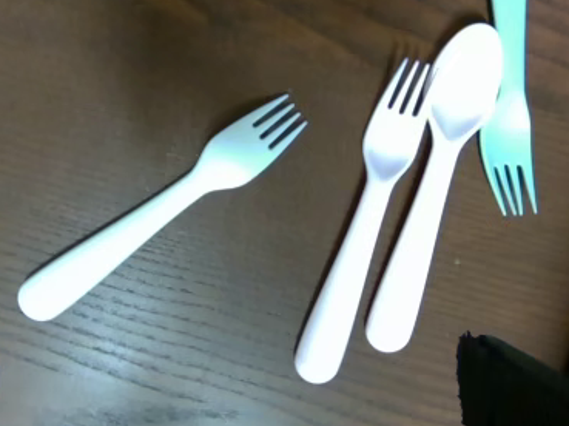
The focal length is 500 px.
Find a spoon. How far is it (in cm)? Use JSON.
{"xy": [466, 70], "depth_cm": 23.1}
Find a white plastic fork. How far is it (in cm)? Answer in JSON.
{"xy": [393, 131], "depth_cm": 23.7}
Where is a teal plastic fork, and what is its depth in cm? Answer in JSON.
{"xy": [503, 138], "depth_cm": 23.9}
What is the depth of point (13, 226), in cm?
23.5
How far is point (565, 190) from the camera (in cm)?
24.8
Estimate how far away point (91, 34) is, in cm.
22.9
